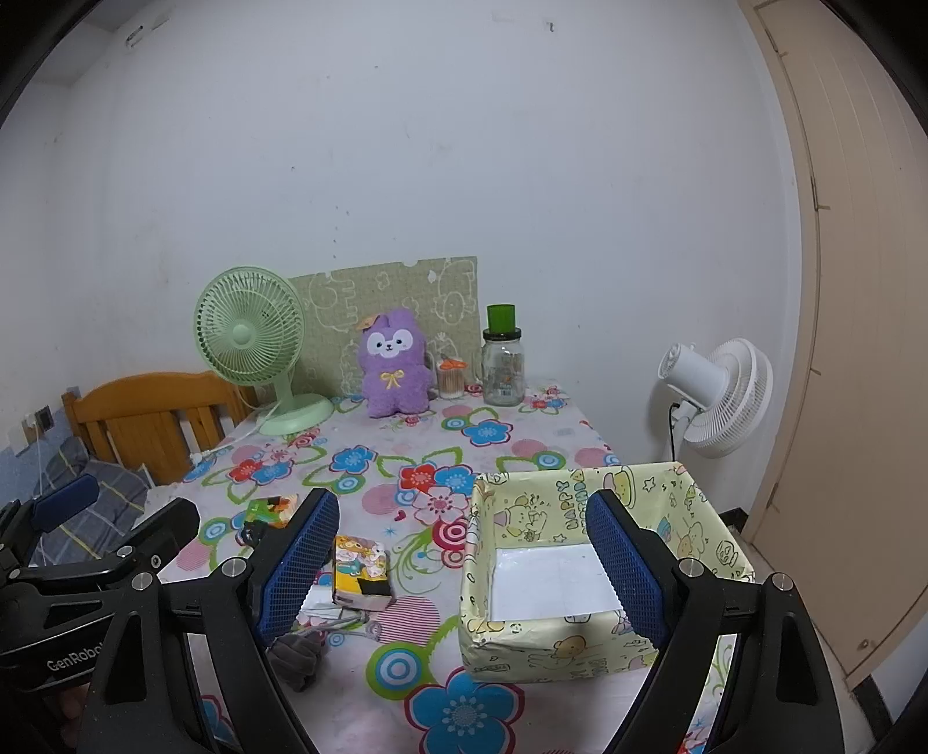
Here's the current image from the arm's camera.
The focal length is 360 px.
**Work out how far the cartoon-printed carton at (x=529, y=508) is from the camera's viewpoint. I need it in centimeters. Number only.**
30.7

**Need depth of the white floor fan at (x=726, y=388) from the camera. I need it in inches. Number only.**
24.6

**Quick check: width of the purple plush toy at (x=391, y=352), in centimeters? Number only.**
12.8

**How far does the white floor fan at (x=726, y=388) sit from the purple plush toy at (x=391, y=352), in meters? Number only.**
0.716

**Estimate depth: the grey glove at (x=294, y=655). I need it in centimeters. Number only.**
19.6

